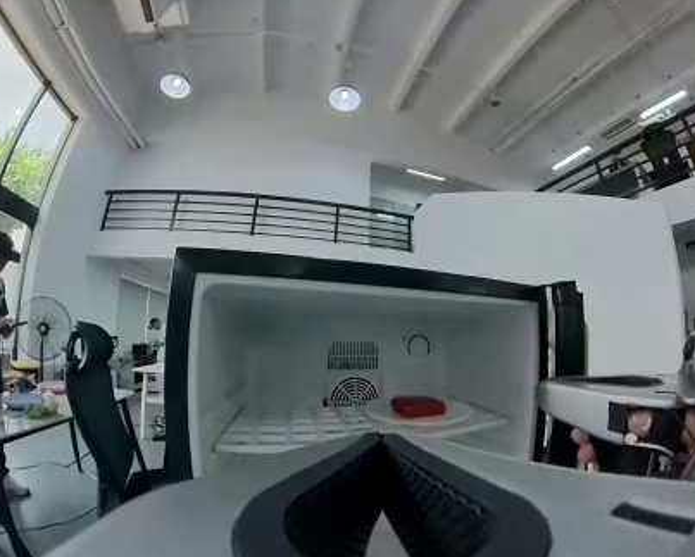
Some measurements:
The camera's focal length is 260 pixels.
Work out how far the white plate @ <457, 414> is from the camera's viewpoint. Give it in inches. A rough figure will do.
about 12 in
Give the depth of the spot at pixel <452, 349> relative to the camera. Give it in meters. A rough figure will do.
about 0.42 m
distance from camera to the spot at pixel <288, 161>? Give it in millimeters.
about 4690 mm
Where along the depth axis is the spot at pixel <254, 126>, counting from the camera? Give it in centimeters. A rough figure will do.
about 462 cm
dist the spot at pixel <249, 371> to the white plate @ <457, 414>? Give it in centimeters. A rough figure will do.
about 31 cm
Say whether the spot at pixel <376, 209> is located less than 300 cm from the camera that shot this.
no
